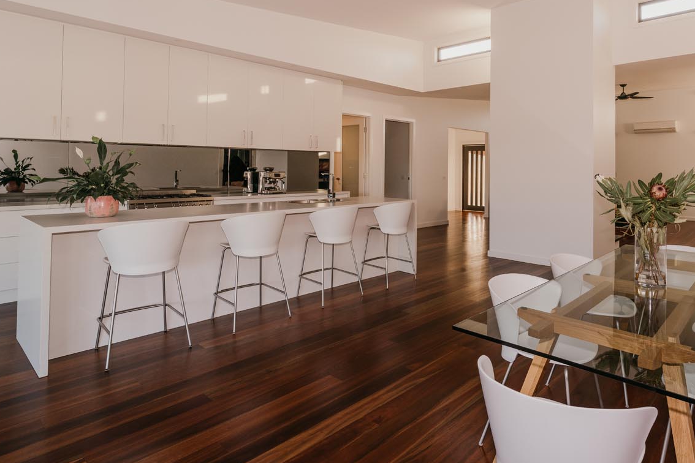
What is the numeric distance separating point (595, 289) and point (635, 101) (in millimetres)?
10552

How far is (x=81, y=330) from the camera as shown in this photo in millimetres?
3248

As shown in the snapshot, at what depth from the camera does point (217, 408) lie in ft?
8.15

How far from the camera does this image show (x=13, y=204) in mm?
4415

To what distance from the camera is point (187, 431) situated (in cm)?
228

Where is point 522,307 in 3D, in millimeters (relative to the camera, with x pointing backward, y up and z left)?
(-1776, -304, -703)

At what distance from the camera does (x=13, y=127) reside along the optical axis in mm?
4556

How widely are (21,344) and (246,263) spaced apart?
5.20 ft

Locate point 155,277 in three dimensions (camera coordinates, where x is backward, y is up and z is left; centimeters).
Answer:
(-356, -33, 141)

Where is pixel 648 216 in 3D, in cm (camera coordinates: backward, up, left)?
(-210, 7, -149)

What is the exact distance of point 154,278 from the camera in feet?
11.6

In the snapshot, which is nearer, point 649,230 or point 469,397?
point 649,230

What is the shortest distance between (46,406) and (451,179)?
11.9m

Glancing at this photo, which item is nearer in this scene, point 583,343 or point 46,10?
point 583,343

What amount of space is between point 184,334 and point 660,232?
3181mm

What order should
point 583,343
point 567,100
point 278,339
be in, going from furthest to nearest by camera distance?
point 567,100 → point 278,339 → point 583,343

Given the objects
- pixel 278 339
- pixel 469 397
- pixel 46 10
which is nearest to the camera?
pixel 469 397

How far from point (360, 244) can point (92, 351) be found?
266 centimetres

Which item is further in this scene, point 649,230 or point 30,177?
point 30,177

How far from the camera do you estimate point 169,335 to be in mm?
3537

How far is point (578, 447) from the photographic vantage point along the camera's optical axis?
3.37 feet

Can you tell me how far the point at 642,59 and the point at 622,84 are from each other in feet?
9.56

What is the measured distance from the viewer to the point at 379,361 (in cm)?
299
